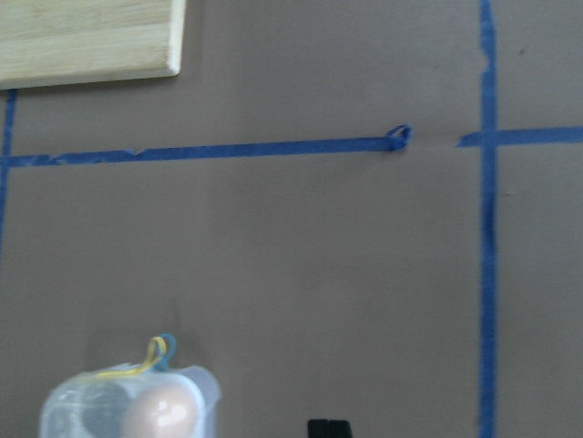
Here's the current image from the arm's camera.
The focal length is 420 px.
the point at (246, 156) distance to camera (centimetres): 31.9
more distant of the point at (148, 177) / the point at (467, 359): point at (148, 177)
3D distance between the point at (190, 48) and the point at (148, 177) (centimetres): 10.9
